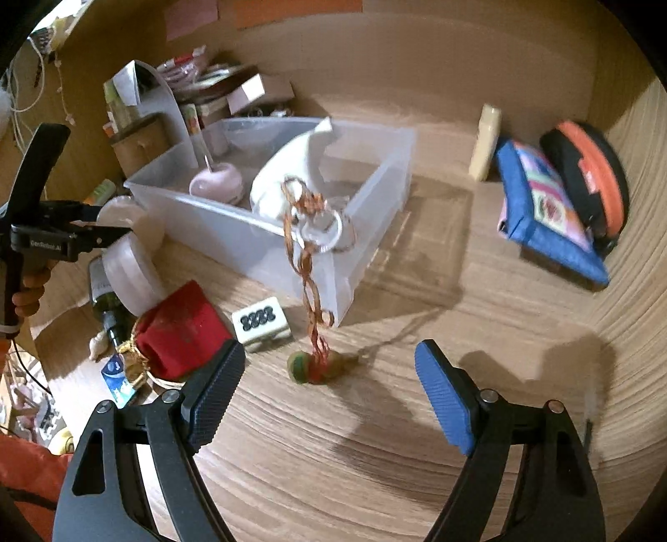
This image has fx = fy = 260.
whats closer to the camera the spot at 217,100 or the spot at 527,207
the spot at 527,207
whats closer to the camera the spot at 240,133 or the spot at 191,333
the spot at 191,333
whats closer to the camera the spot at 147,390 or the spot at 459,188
the spot at 147,390
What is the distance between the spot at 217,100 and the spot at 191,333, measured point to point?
about 31.9 centimeters
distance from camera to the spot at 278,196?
about 17.2 centimeters
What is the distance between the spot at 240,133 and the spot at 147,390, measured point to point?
about 30.3 centimeters
